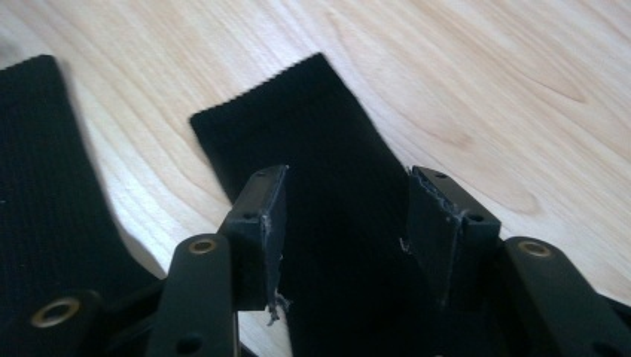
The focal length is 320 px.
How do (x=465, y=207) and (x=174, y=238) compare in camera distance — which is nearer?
(x=465, y=207)

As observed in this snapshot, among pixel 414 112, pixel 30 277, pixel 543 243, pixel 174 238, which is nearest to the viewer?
pixel 543 243

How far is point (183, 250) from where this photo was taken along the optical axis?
6.8cm

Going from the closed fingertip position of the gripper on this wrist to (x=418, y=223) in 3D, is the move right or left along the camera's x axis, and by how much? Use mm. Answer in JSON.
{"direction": "right", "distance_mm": 21}

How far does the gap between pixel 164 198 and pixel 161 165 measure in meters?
0.01

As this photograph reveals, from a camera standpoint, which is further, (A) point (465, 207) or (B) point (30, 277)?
(B) point (30, 277)

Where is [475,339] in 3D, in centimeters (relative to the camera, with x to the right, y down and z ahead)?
(5.5, 5.6, 11.0)

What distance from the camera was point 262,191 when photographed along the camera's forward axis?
8.6 cm

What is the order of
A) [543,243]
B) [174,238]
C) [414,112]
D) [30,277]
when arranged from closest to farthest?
[543,243] → [30,277] → [174,238] → [414,112]

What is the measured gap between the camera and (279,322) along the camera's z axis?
113mm

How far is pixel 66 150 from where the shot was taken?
14.1 cm

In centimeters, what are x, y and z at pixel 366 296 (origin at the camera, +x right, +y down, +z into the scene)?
(1.8, 4.2, 11.4)

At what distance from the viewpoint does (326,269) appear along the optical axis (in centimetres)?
11.9

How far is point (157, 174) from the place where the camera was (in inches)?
5.66

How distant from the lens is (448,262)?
0.07 m

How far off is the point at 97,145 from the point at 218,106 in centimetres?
5.7

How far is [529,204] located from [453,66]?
0.251 ft

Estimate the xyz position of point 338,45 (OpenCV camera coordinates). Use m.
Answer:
(0.012, -0.068, 0.166)

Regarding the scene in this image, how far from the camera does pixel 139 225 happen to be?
13.8 cm

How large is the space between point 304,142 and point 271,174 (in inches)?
1.93

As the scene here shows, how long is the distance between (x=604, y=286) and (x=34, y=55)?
0.28 meters

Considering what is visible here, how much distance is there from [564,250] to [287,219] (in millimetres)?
122

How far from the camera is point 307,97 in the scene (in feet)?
0.51

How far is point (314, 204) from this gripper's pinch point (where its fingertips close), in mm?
20

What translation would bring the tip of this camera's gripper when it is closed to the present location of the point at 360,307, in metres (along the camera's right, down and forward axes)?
(0.007, 0.039, 0.000)

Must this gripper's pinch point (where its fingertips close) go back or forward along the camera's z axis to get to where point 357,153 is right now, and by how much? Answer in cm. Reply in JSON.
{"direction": "forward", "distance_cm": 2.8}

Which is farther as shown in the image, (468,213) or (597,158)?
(597,158)
